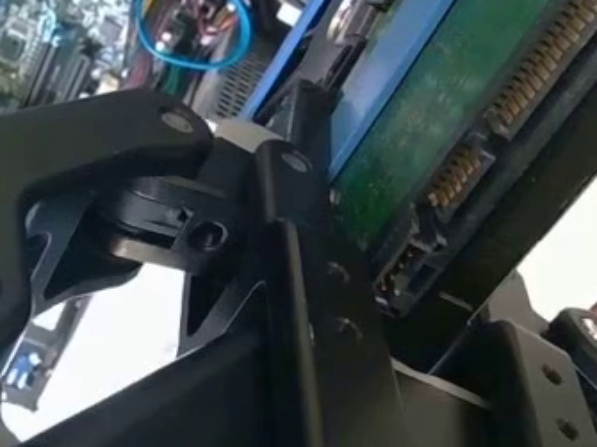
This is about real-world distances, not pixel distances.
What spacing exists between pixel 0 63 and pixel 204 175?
37.6cm

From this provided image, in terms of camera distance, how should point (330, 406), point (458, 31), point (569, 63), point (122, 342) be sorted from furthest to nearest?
point (122, 342), point (458, 31), point (569, 63), point (330, 406)

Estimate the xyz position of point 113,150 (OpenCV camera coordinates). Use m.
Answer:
(-0.025, -0.010, 0.098)

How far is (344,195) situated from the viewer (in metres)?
0.128

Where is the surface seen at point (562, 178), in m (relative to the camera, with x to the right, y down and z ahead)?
(0.039, -0.006, 0.101)

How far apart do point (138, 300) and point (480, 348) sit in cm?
45.0

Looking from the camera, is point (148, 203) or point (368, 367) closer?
point (368, 367)

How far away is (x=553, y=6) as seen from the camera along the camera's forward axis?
0.313 ft

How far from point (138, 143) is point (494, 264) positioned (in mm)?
57

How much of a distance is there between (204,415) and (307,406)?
0.036ft

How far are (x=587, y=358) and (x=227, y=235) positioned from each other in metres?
0.062

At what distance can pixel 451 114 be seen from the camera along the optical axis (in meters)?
0.109

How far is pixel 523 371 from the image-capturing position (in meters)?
0.097

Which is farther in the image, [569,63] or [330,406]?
[569,63]

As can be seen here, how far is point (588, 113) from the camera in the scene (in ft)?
0.313

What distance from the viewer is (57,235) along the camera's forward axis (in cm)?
10.1

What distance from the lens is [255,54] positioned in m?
0.370

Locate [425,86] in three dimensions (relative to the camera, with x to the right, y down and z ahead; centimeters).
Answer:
(2.2, -2.4, 11.9)

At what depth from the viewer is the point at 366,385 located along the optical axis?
78 millimetres

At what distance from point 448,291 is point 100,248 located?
5.5 centimetres

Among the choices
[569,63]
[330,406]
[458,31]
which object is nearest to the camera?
[330,406]

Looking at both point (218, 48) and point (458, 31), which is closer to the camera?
point (458, 31)

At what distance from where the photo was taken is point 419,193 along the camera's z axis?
11.1 centimetres
